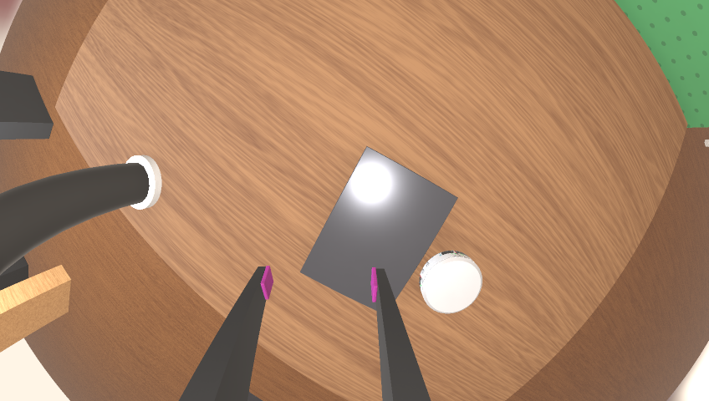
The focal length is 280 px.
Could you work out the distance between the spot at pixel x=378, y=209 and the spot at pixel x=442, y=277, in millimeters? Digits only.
122
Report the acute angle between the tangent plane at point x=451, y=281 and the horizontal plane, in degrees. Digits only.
0
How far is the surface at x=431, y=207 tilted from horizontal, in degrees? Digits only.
0
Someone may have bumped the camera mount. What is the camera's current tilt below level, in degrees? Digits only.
81
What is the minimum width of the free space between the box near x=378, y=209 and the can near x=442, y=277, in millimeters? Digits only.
14
